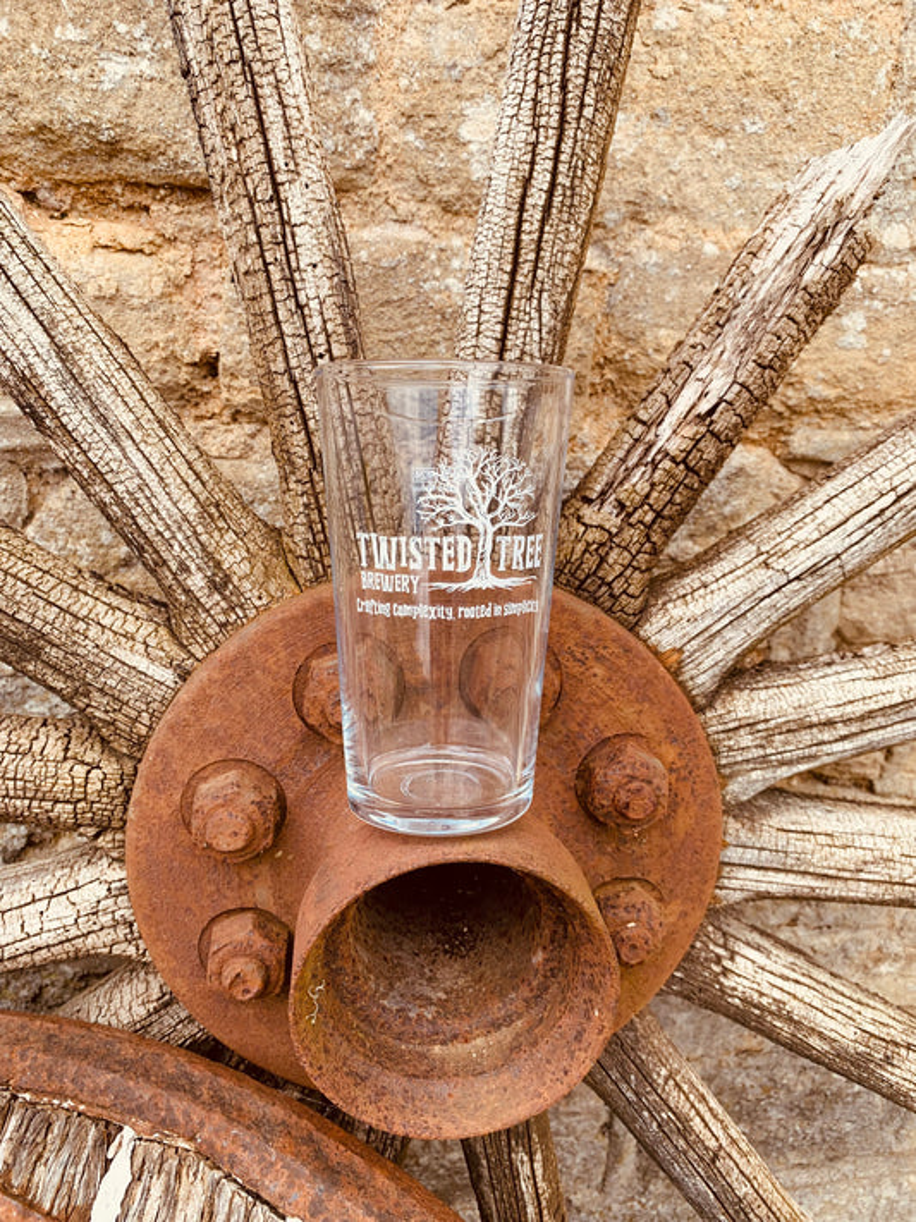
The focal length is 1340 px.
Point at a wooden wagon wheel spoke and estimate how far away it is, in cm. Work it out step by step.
Pixel: (722, 373)
Edges: (578, 590), (897, 119)
Size in the image = √((897 - 578)² + (590 - 119)²) = 569 px
Actual size ≈ 22.1 cm
Distance = focal length · actual size / size in the image = 1340 · 22.1 / 569 = 52.0 cm
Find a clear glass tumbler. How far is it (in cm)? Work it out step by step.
Pixel: (442, 581)
Edges: (439, 832), (445, 361)
Size in the image = √((445 - 439)² + (832 - 361)²) = 471 px
Actual size ≈ 15.6 cm
Distance = focal length · actual size / size in the image = 1340 · 15.6 / 471 = 44.4 cm
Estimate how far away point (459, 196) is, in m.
0.66
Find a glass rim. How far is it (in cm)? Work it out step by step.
Pixel: (442, 372)
Edges: (315, 372), (573, 372)
Size in the image = 573 - 315 = 258 px
Actual size ≈ 8.3 cm
Distance = focal length · actual size / size in the image = 1340 · 8.3 / 258 = 43.1 cm
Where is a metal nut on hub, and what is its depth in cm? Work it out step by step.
Pixel: (329, 686)
Edges: (294, 703), (403, 669)
Size in the image = √((403 - 294)² + (703 - 669)²) = 114 px
Actual size ≈ 4.3 cm
Distance = focal length · actual size / size in the image = 1340 · 4.3 / 114 = 50.5 cm
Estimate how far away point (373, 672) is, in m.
0.46
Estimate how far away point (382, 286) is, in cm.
65.4
